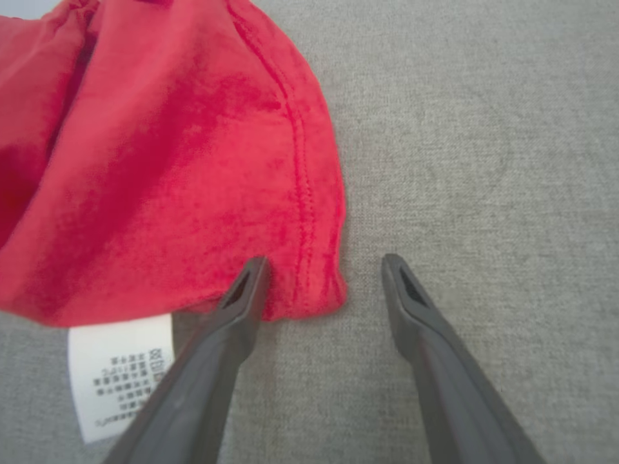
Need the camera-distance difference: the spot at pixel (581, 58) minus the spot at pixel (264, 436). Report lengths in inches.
Depth difference is 1.7 inches.
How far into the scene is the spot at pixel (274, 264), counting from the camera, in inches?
About 4.4 inches.
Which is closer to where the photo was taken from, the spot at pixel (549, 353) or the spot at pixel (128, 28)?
The spot at pixel (549, 353) sits closer.
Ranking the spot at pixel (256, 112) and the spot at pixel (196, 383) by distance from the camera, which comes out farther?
That's the spot at pixel (256, 112).
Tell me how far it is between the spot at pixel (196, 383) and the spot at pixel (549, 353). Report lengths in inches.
~3.6 inches
